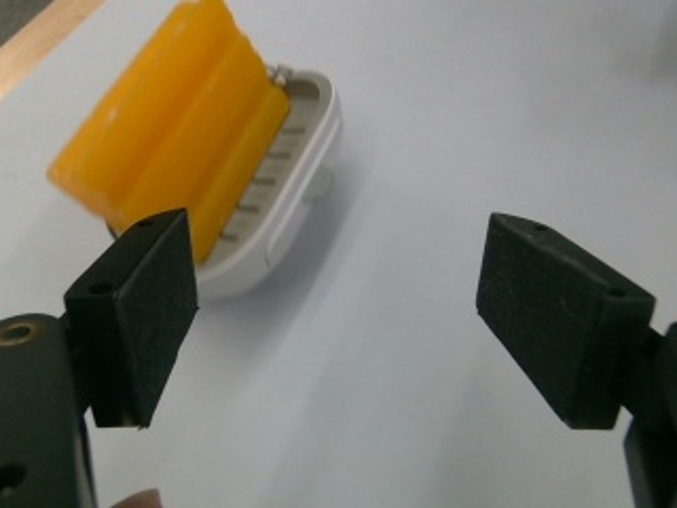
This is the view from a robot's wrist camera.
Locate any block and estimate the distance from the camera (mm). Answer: <166, 128>, 183 mm
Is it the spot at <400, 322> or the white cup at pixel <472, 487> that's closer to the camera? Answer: Can't see any white cup.
